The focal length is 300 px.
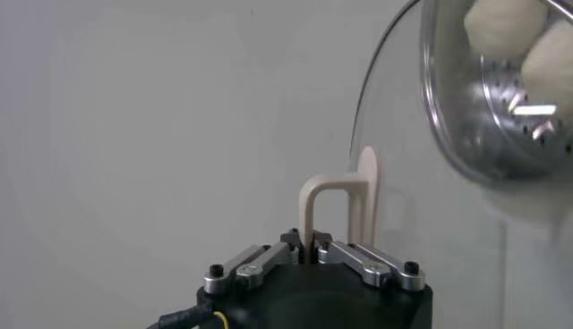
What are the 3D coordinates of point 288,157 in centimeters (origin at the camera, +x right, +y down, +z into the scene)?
(-0.1, -1.8, 55.6)

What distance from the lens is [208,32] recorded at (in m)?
0.549

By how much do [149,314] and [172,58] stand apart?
1.747 ft

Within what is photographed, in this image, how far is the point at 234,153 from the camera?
1.859 feet

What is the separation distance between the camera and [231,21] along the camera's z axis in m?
0.541

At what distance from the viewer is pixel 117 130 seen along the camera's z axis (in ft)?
1.954

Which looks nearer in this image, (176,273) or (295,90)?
(295,90)

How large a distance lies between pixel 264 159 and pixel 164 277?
329 mm

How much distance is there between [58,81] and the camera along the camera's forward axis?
1.980ft

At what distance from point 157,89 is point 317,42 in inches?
12.68

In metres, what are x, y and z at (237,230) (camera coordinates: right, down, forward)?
(-0.102, 0.124, 0.579)

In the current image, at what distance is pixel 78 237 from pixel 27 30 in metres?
0.441

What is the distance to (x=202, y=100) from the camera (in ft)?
1.853

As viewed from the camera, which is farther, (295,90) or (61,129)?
(61,129)

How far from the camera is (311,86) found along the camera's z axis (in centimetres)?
53.8

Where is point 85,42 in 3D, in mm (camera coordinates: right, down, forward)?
(-412, -252, 588)

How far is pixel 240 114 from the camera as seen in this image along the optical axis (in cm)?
55.8

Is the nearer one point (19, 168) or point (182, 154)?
point (182, 154)

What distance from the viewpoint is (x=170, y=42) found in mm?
560

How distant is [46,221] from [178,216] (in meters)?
0.308

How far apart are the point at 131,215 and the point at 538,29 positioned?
27.25 inches
